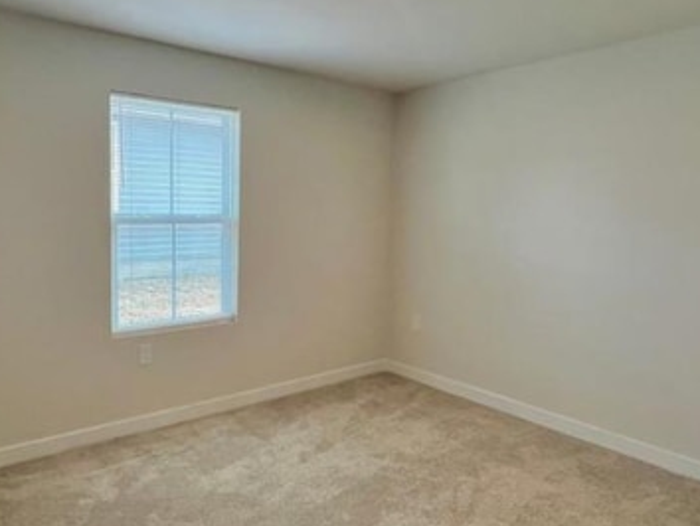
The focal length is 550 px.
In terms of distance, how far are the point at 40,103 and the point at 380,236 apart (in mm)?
2658

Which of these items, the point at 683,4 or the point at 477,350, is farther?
the point at 477,350

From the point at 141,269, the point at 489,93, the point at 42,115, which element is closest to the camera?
the point at 42,115

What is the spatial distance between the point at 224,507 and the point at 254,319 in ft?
4.72

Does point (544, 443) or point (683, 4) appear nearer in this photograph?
point (683, 4)

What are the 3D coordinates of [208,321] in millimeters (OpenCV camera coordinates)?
(-927, 371, 3434)

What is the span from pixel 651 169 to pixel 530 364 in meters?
1.36

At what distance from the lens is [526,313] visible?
372 cm

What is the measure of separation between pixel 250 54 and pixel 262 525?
2.61m

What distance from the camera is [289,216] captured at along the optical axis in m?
3.79

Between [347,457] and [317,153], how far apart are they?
6.78 ft

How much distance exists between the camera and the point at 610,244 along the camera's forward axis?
3.33 meters

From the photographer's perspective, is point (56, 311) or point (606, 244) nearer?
point (56, 311)

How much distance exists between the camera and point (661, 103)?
309cm

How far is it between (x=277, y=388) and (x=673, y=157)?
2.72 meters

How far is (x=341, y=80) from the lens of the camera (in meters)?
3.96

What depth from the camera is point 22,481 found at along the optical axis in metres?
2.48

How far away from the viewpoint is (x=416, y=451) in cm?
311

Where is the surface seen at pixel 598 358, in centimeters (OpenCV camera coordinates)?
(140, 55, 341)

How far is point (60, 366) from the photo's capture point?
2779mm

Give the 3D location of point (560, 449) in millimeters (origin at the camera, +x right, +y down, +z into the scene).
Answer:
(1148, 1043, 3294)

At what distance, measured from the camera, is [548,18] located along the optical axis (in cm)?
282

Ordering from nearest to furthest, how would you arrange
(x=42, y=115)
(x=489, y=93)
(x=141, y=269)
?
(x=42, y=115) < (x=141, y=269) < (x=489, y=93)
